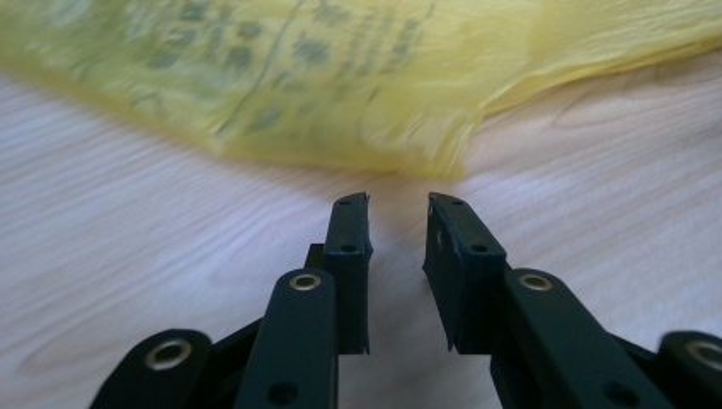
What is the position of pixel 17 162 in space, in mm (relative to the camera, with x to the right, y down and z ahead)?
(-135, -17, 144)

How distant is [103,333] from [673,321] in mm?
168

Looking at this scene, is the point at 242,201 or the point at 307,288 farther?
the point at 242,201

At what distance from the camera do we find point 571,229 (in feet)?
0.385

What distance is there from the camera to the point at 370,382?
10.3 centimetres

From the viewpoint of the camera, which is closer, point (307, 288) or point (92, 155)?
point (307, 288)

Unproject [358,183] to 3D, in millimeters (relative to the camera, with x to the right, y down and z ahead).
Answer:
(-1, -8, 131)

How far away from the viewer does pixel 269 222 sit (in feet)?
0.414

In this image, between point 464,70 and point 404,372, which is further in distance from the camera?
point 464,70

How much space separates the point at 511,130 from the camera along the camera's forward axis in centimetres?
13.5

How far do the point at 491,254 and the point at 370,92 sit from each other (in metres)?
0.091

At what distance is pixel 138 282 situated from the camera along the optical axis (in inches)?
4.71

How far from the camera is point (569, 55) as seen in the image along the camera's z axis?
5.74 inches

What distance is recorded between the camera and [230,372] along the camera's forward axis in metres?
0.064

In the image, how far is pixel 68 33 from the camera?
0.176m

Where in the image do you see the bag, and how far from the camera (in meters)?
(341,77), 0.146 meters

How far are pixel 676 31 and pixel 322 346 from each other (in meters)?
0.187

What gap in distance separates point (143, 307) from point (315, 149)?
7.6 centimetres
